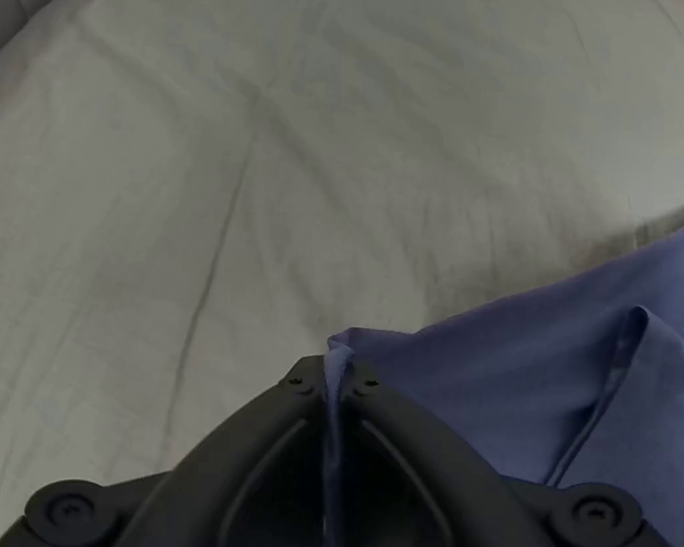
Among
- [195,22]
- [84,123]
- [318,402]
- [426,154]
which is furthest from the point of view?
[195,22]

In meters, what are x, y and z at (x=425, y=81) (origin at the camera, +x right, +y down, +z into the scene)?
(0.066, -0.147, 0.260)

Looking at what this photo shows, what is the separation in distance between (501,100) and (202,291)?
252 millimetres

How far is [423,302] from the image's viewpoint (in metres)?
0.194

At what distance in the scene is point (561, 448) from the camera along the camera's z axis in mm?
161

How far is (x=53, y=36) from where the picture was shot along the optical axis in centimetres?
34.3

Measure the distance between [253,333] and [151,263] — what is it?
0.256 ft

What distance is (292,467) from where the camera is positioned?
79mm

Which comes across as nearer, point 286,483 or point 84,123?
point 286,483

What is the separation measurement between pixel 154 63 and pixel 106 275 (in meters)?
0.218

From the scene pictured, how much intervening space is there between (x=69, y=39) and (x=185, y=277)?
412 mm

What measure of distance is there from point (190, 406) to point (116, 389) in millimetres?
45

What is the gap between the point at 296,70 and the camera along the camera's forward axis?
0.270 meters

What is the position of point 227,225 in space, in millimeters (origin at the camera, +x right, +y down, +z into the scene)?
(-68, -27, 214)

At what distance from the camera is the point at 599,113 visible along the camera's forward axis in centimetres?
24.6

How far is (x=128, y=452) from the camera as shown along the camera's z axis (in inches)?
6.48

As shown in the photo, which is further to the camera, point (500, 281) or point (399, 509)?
point (500, 281)

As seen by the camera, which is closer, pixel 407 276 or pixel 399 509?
pixel 399 509

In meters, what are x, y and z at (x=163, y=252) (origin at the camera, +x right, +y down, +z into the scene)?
(-0.106, -0.009, 0.208)

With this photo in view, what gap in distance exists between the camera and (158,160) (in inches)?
9.33

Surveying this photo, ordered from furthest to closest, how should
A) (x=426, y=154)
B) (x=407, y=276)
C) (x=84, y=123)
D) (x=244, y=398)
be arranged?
(x=84, y=123) > (x=426, y=154) > (x=407, y=276) > (x=244, y=398)

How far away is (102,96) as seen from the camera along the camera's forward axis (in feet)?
0.890

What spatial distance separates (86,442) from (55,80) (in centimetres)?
36.9
